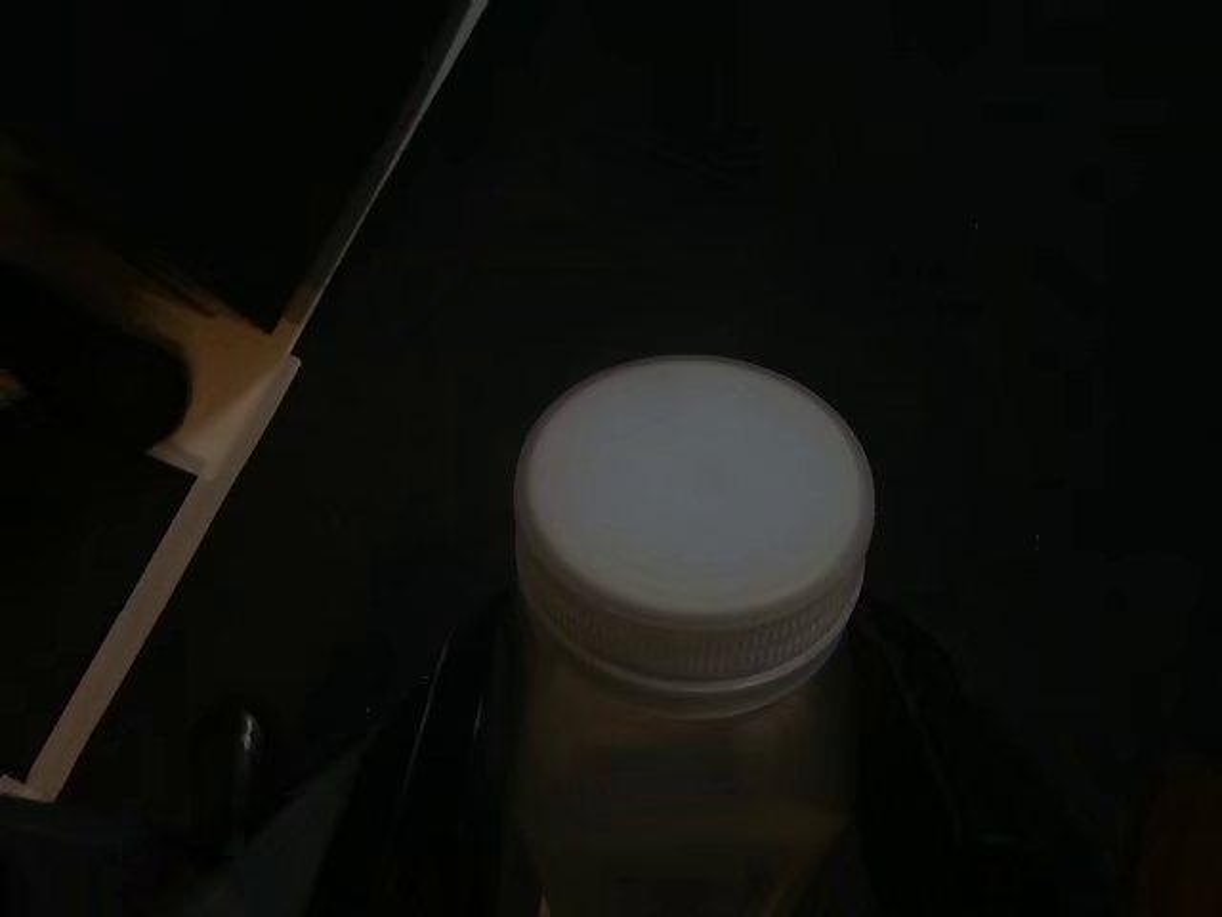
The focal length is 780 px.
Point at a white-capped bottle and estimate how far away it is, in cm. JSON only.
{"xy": [690, 554], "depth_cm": 6.8}
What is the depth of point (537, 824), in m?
0.082
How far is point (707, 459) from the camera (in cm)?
7.7
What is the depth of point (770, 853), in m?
0.079
